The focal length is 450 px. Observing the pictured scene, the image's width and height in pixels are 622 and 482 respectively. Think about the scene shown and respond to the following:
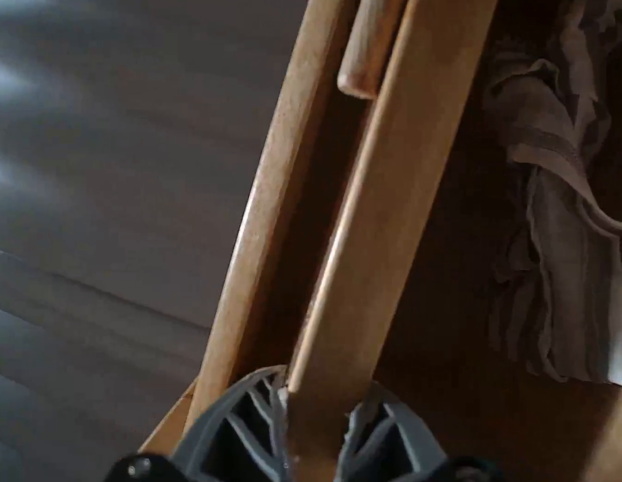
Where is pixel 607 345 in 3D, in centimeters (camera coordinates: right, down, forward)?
(15.1, 5.3, 21.2)

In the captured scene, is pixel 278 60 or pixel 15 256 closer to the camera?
pixel 278 60

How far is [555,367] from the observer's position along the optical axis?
0.25 meters

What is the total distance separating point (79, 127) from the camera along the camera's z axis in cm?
106.4

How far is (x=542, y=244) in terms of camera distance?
0.25m

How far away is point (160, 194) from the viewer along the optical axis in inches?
41.36

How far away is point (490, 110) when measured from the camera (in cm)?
30.3

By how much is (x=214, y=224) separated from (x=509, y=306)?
81.6cm

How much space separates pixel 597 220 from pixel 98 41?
114.6cm

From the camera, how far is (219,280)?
3.441ft

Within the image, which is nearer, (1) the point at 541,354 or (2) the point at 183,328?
(1) the point at 541,354

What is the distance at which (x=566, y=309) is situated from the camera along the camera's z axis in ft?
0.78

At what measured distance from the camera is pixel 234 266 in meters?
0.20

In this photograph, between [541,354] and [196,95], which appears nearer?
[541,354]

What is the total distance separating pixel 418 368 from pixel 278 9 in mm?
840

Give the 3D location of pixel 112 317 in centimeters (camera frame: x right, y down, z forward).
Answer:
(-49.5, 18.9, 109.3)

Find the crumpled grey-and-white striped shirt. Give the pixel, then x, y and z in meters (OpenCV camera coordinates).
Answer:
(572, 205), at (0.142, -0.020, 0.233)

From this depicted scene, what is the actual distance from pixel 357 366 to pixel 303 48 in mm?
134
